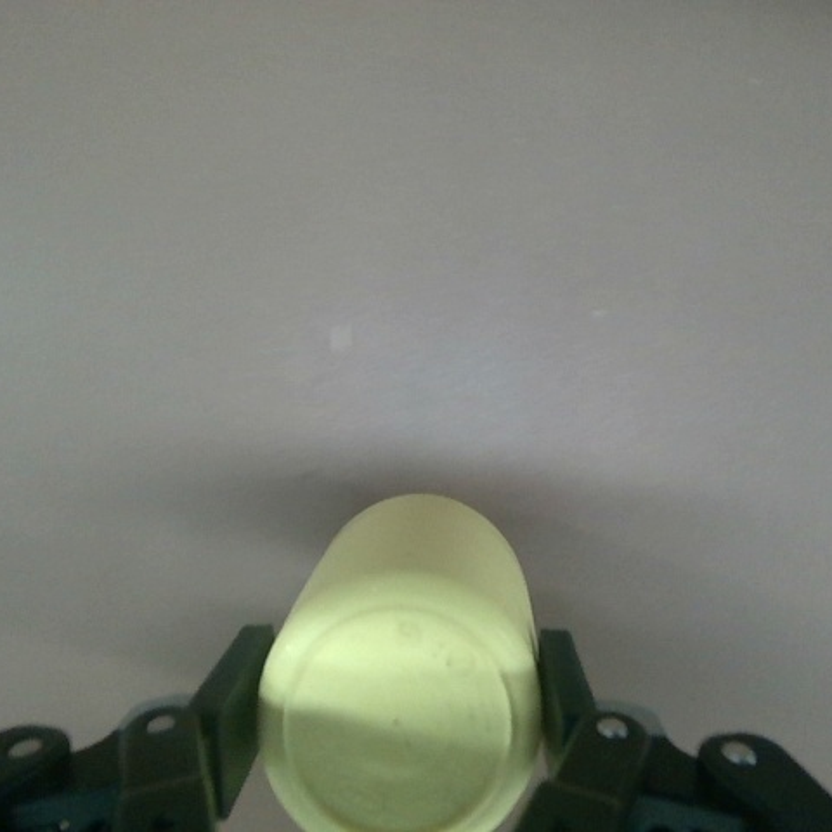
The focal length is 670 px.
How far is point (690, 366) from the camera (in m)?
0.243
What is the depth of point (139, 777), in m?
0.101
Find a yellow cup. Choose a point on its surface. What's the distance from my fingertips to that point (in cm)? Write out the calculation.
Where the fingertips would meet: pixel (410, 662), depth ~ 16.4 cm
Yellow cup: pixel (399, 727), depth ~ 12.7 cm
Ahead = object depth - fingertip depth = 12.7 - 16.4 = -3.7 cm
Right of the fingertips ~ 0.0 cm
Down from the fingertips ~ -0.1 cm
Total distance = sqrt(ahead**2 + right**2 + down**2) = sqrt((-3.7)**2 + 0.0**2 + (-0.1)**2) = 3.7 cm
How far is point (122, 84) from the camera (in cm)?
24.9
